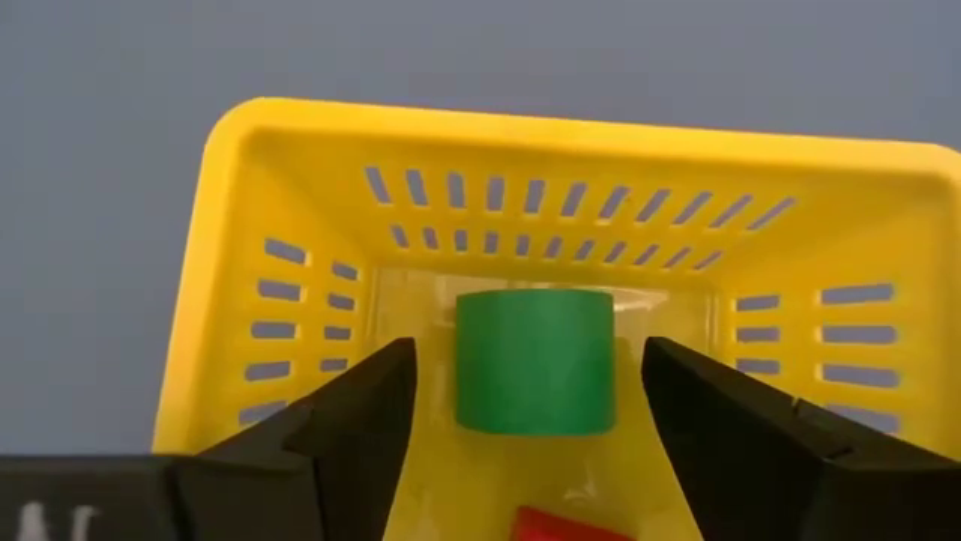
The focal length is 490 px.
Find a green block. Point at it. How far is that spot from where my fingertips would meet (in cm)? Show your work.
Where the fingertips would meet: pixel (528, 355), depth ≈ 10.9 cm
Green block: pixel (535, 361), depth ≈ 9.6 cm
Forward = object depth − fingertip depth = 9.6 − 10.9 = -1.3 cm
Right of the fingertips ≈ 0.0 cm
Down from the fingertips ≈ -0.1 cm
Distance = √(forward² + right² + down²) = √((-1.3)² + 0.0² + (-0.1)²) = 1.3 cm
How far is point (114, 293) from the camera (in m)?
0.110
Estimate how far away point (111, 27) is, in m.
0.117
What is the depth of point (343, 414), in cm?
6.8
